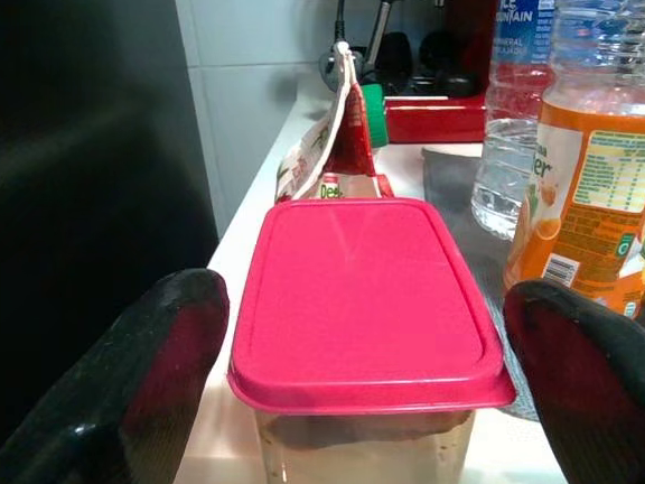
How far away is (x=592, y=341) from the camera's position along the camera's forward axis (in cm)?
6.9

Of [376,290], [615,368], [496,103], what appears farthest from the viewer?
[496,103]

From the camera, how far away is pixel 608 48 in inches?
5.80

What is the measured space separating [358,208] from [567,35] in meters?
0.094

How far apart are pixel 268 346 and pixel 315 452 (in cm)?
3.1

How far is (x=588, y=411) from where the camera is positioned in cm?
7.0

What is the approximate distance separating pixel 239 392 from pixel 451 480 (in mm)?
68

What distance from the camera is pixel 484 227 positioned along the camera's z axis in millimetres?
281

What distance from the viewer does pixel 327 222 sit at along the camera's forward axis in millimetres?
167

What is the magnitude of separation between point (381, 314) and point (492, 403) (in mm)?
35

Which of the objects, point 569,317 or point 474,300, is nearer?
point 569,317

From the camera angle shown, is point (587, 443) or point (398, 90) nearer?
point (587, 443)

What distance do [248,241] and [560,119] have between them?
19.7 cm

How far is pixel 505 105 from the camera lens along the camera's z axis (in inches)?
9.49

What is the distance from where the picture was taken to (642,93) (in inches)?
5.72

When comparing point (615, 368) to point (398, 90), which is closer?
point (615, 368)

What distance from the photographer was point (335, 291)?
129 millimetres

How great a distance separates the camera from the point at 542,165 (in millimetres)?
170

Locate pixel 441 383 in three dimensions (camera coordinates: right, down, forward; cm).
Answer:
(2.6, 3.1, 9.9)

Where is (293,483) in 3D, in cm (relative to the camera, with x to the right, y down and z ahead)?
(-0.8, 6.9, 12.9)

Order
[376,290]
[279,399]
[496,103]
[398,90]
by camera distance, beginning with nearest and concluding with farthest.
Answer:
[279,399]
[376,290]
[496,103]
[398,90]

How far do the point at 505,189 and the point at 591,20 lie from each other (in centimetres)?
11.5

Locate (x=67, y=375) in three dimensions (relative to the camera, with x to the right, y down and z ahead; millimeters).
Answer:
(-35, 18, 63)
